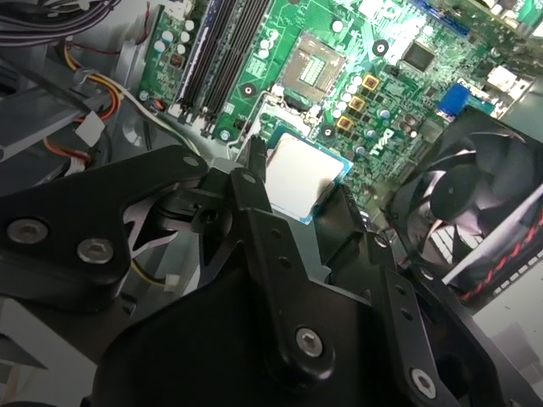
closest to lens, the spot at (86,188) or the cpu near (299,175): The spot at (86,188)
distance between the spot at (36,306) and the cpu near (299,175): 0.11 m
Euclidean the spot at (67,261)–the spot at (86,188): 0.02 m
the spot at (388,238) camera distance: 0.30 m
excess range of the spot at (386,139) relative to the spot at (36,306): 0.23 m
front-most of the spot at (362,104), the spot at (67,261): The spot at (67,261)
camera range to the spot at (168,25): 0.25 m
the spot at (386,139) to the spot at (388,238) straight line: 0.09 m
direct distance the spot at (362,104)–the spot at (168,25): 0.16 m
